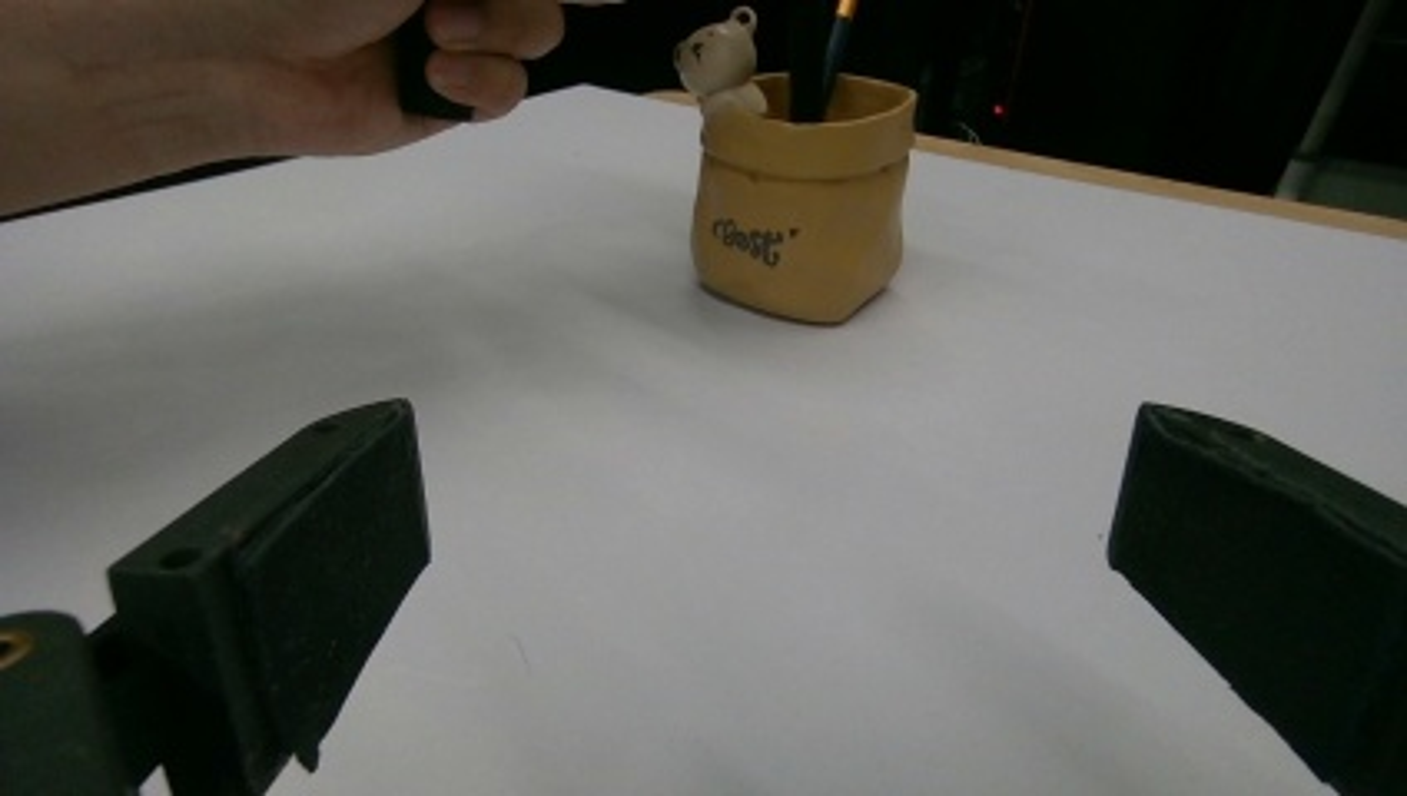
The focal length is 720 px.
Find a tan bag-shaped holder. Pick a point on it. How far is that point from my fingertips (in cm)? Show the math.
Where the fingertips would meet: pixel (758, 439), depth ≈ 11.2 cm
Tan bag-shaped holder: pixel (798, 207), depth ≈ 25.2 cm
Forward = object depth − fingertip depth = 25.2 − 11.2 = 14.0 cm
Right of the fingertips ≈ 2.5 cm
Down from the fingertips ≈ -7.3 cm
Distance = √(forward² + right² + down²) = √(14.0² + 2.5² + (-7.3)²) = 16.0 cm
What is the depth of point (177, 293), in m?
0.331
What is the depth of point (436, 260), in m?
0.350
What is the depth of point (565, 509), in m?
0.203
